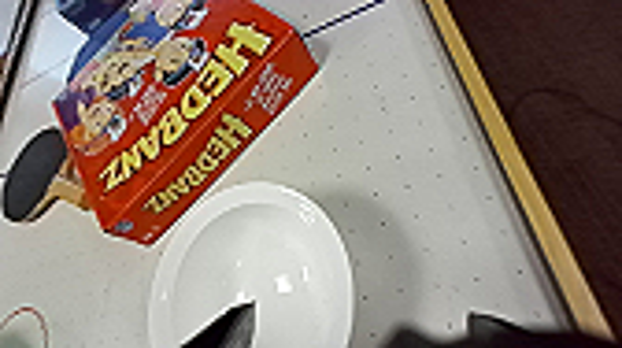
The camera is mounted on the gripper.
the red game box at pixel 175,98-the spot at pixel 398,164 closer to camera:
The spot at pixel 398,164.
